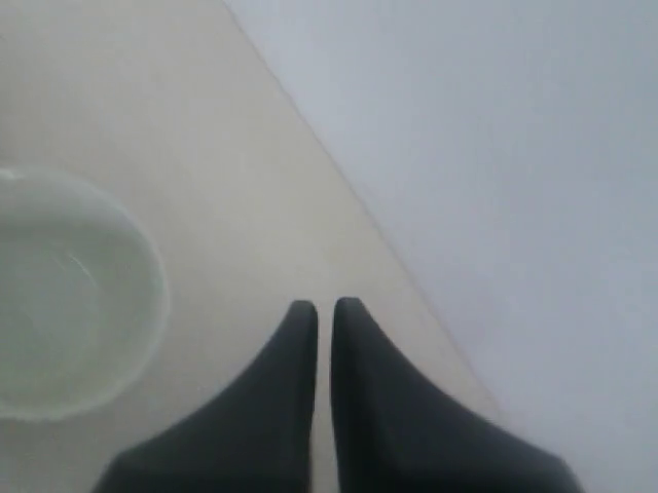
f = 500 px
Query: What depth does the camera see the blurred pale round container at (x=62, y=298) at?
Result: About 32.2 cm.
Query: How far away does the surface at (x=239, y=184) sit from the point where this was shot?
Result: About 50.3 cm.
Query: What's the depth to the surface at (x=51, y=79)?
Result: About 40.5 cm.
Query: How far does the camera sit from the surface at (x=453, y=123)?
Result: About 53.7 cm.
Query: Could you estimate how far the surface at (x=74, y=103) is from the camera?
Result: About 41.0 cm.
